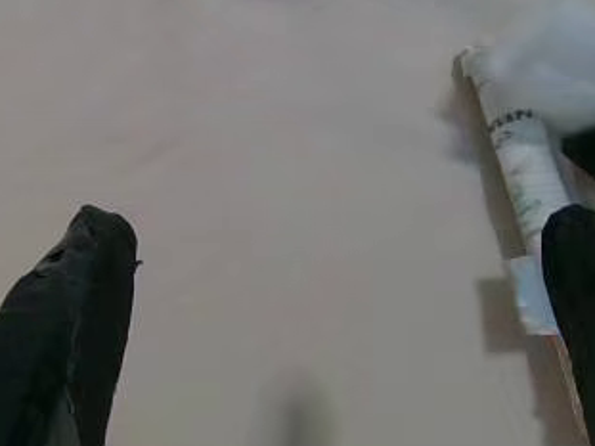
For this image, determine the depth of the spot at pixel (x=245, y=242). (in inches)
Approximately 10.0 in.

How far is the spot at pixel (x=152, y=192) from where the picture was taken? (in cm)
Close to 26.3 cm.

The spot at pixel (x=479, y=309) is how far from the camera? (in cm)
24.3 cm, roughly.

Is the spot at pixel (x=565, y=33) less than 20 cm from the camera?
No

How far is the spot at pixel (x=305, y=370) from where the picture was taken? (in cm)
Maybe 23.6 cm.

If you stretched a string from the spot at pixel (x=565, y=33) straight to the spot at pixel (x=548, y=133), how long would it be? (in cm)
That's roughly 4.1 cm.

